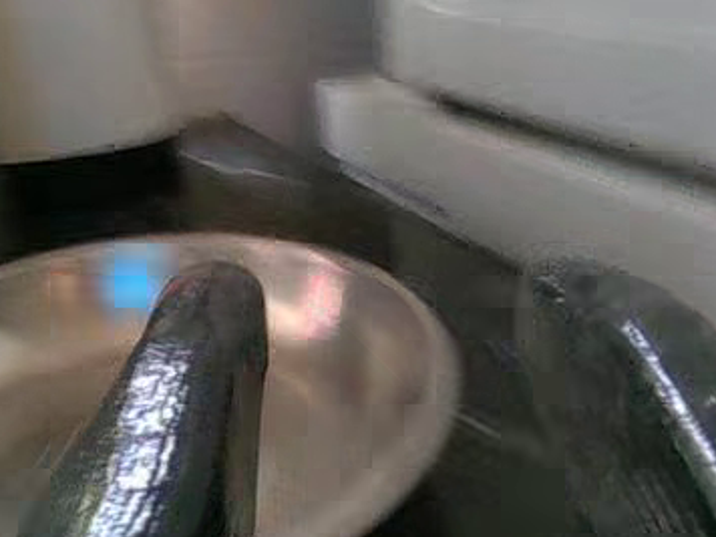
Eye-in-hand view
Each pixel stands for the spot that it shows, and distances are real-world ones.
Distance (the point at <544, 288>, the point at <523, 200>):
317 mm
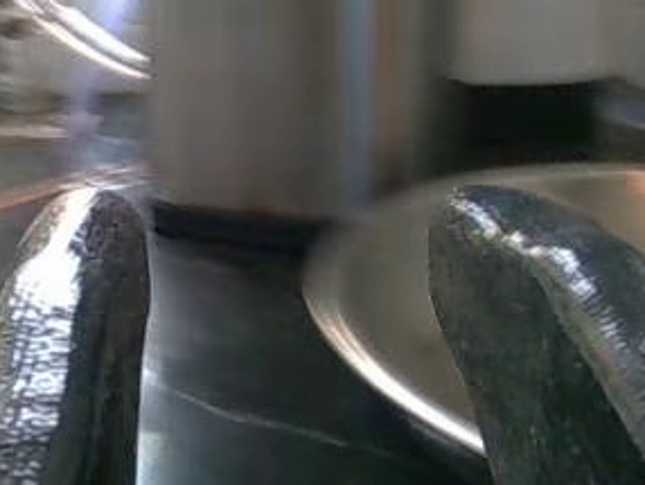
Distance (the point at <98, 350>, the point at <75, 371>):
3 mm
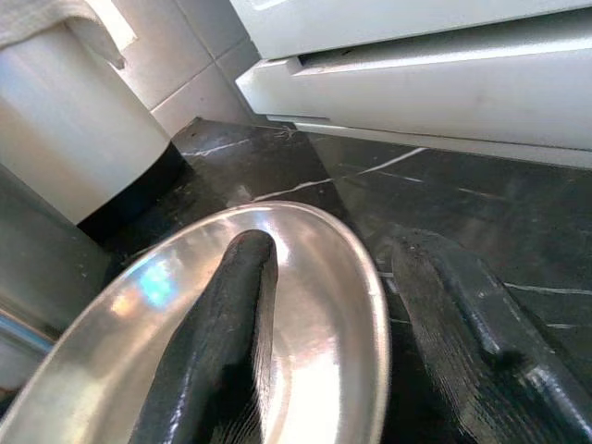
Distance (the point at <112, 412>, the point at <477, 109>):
266 mm
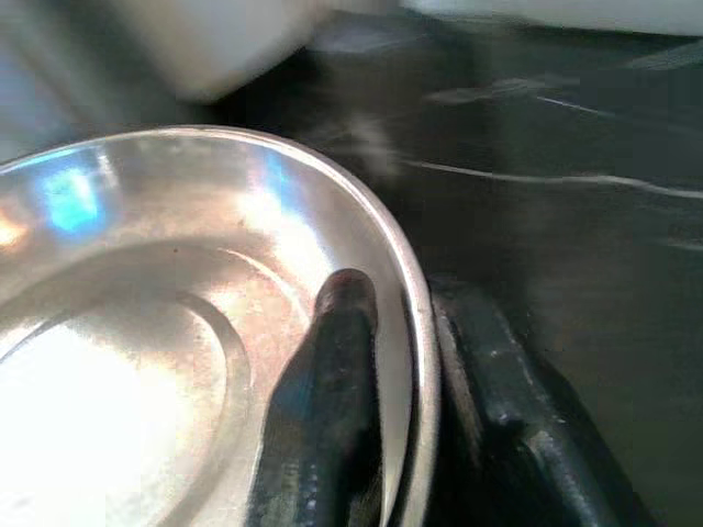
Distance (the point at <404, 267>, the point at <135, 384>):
93 mm
